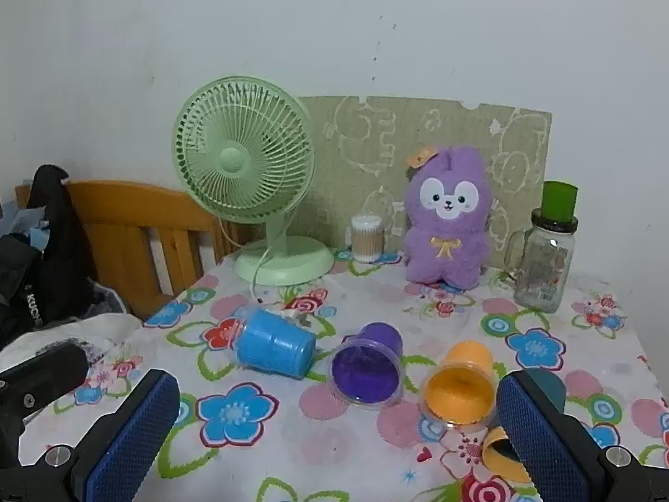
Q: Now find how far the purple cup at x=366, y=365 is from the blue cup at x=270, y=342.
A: 0.106 metres
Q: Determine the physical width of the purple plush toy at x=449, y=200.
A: 0.126 metres
